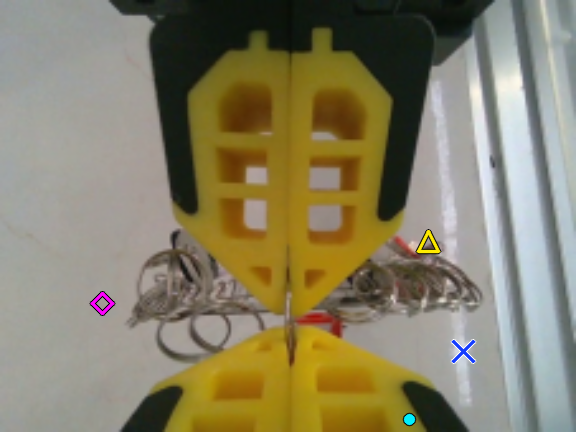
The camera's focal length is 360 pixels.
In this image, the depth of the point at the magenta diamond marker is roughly two hundred sixty-eight millimetres.
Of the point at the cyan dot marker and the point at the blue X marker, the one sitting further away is the point at the blue X marker.
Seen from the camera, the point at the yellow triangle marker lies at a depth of two hundred forty-eight millimetres.
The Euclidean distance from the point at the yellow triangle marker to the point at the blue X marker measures seventy-seven millimetres.
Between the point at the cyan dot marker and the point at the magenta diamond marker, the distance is two hundred seventy millimetres.
